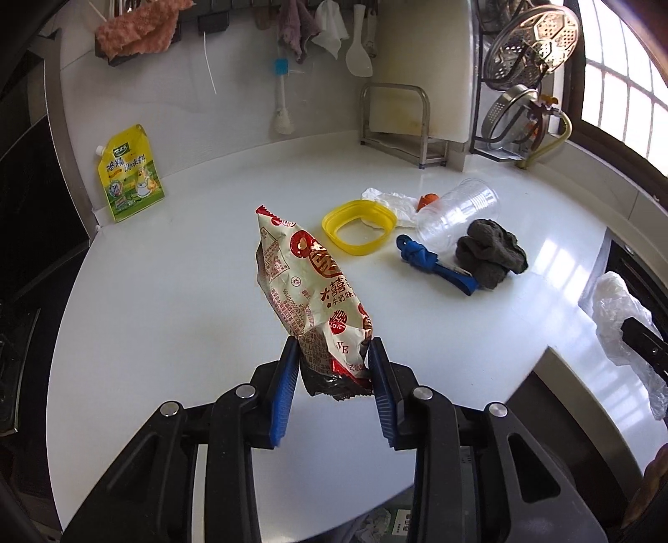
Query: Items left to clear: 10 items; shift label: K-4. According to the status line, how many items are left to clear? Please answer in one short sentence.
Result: There are 10 items left to clear.
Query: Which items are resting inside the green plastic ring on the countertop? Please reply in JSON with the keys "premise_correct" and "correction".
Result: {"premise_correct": false, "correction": "The plastic ring on the countertop is yellow, not green, and no items rest inside it."}
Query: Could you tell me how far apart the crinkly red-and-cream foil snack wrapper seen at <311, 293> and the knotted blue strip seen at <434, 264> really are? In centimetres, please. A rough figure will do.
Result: Roughly 14 cm
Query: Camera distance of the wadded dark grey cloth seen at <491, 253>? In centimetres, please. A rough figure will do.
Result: Roughly 19 cm
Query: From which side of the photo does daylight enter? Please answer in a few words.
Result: From the right side.
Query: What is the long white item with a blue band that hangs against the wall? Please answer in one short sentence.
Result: It appears to be a white kitchen utensil or brush with a blue band on its handle.
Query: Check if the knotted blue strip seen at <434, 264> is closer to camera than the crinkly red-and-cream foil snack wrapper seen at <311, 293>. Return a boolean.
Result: False
